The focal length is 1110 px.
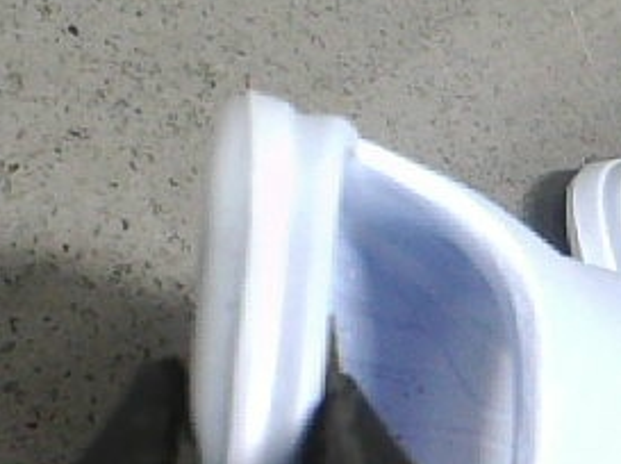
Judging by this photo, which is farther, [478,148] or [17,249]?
[478,148]

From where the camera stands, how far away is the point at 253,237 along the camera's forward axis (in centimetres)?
11.9

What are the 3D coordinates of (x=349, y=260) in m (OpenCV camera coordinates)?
(0.006, 0.004, 0.177)

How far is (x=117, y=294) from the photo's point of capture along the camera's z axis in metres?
0.26

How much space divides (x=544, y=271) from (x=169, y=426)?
0.07m

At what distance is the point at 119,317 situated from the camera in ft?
0.83

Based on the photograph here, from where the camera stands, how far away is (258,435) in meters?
0.11

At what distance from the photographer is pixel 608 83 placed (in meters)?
0.47

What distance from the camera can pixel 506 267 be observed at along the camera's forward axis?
0.16 metres

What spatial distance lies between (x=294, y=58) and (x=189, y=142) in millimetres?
60

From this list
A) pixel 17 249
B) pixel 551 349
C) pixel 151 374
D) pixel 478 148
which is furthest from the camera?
pixel 478 148

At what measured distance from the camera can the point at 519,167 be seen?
1.300ft

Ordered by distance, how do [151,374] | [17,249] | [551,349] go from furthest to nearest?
[17,249]
[551,349]
[151,374]

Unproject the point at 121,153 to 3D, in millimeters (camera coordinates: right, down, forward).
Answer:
(-47, -19, 273)

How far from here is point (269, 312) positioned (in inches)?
4.57

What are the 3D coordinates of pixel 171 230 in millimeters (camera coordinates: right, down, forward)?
(-34, 0, 274)

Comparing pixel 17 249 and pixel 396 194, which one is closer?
pixel 396 194

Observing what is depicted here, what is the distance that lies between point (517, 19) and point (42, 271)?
25.8 centimetres

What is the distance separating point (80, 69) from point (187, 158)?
0.117ft

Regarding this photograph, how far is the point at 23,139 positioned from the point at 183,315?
0.06 m

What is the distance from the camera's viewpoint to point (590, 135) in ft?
1.45

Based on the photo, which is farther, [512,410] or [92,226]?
[92,226]

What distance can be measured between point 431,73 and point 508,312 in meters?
0.23
